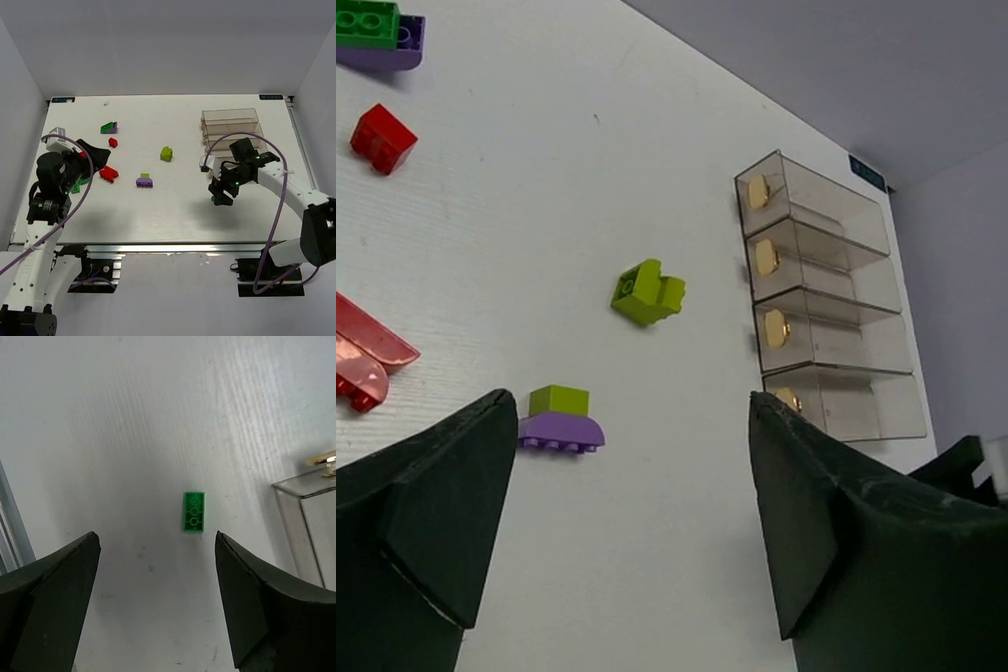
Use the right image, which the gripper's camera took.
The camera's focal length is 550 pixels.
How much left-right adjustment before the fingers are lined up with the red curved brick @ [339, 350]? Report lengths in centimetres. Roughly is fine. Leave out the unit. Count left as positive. 17
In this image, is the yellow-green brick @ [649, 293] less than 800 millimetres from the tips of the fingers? Yes
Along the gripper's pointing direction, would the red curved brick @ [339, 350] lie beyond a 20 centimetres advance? No
